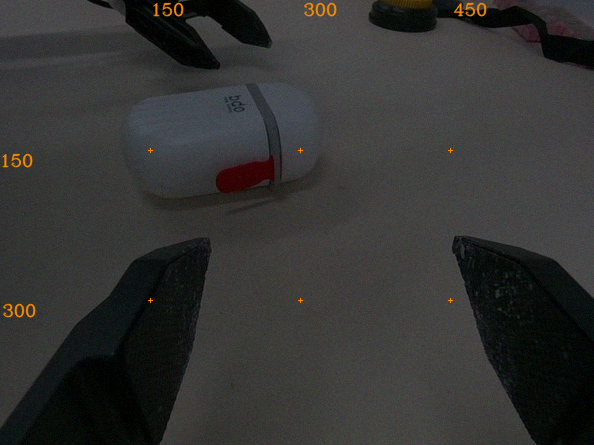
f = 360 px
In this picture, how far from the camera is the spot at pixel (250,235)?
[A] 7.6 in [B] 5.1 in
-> A
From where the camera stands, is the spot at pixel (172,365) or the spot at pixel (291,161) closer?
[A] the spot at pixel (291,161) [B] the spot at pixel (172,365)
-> B
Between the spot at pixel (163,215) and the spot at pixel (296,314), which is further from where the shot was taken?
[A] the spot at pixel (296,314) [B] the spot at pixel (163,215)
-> B
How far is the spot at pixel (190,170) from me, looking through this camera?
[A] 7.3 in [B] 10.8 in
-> A
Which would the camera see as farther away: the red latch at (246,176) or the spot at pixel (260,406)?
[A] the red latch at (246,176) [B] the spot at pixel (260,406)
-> A
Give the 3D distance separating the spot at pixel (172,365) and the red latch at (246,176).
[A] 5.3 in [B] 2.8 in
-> A
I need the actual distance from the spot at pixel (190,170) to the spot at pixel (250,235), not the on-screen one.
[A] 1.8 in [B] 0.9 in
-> A
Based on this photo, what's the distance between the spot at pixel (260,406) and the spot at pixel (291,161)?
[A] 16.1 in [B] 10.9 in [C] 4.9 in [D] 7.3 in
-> C
